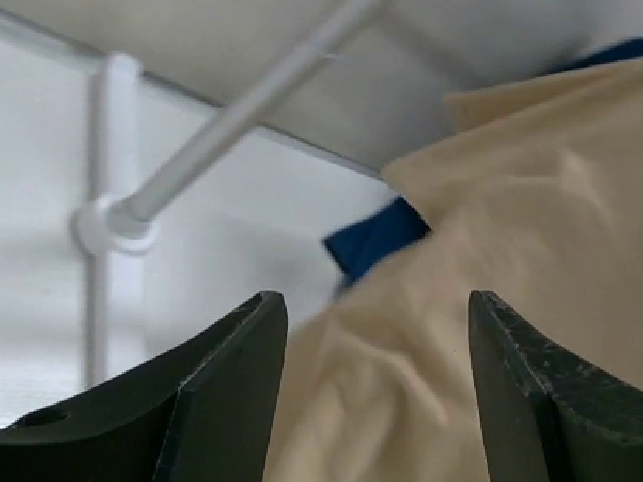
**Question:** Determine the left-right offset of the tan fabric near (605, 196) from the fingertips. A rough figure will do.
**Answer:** Probably 15 centimeters to the right.

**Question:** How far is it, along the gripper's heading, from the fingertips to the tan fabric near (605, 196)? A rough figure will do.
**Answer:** Around 21 centimeters forward.

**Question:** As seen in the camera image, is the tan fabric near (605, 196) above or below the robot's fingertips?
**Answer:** In the camera image, the tan fabric near (605, 196) is above the robot's fingertips.

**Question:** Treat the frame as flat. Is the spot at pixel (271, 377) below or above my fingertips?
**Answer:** The spot at pixel (271, 377) appears below the fingertips in the frame.

